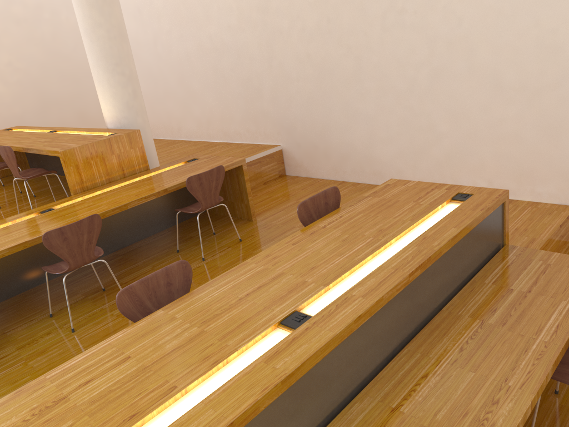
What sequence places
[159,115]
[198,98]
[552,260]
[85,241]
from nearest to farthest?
1. [552,260]
2. [85,241]
3. [198,98]
4. [159,115]

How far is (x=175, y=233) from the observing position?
4664 millimetres

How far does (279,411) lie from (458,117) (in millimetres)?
3447

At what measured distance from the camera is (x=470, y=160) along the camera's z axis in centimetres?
434

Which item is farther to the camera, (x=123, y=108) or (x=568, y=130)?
(x=123, y=108)

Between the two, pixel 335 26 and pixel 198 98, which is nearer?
pixel 335 26

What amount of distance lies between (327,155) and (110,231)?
242 cm

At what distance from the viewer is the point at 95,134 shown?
487cm

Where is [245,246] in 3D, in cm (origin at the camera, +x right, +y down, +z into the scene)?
(-33, 28, 412)

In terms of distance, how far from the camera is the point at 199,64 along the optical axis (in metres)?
6.41

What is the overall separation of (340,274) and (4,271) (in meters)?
2.94

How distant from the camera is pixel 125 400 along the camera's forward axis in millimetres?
1556

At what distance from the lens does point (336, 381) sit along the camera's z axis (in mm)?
1777

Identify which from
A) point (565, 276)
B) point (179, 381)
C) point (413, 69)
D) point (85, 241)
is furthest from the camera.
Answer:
point (413, 69)

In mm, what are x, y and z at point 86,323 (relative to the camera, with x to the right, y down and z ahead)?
(-1324, 735, 3302)

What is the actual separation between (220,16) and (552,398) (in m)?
5.12

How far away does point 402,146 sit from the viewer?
15.6ft

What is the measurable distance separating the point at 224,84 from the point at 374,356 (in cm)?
493

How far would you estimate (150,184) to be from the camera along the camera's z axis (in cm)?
409

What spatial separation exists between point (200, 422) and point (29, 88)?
716 centimetres

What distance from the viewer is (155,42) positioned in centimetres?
688

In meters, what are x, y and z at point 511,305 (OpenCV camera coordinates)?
(1.04, 0.42, 2.25)

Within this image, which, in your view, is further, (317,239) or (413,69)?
(413,69)
